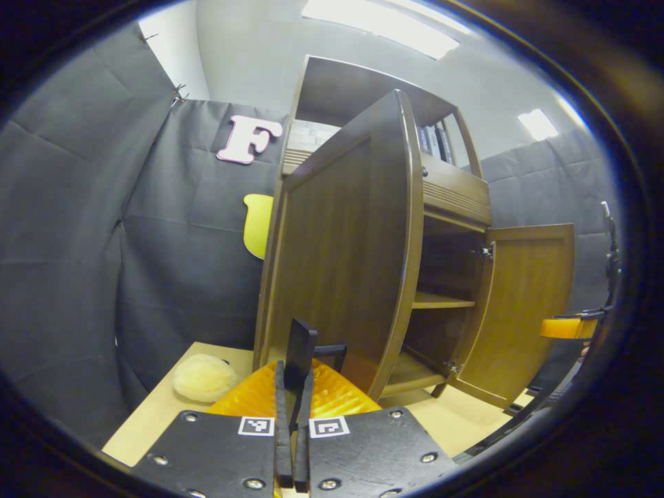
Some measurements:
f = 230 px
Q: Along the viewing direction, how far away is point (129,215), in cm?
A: 66.3 centimeters
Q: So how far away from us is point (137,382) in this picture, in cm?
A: 53.8 centimeters
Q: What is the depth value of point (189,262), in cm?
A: 81.6 centimeters
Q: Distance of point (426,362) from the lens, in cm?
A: 65.0 centimeters
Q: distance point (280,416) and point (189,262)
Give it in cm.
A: 96.0 centimeters
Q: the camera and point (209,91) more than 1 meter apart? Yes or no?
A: yes
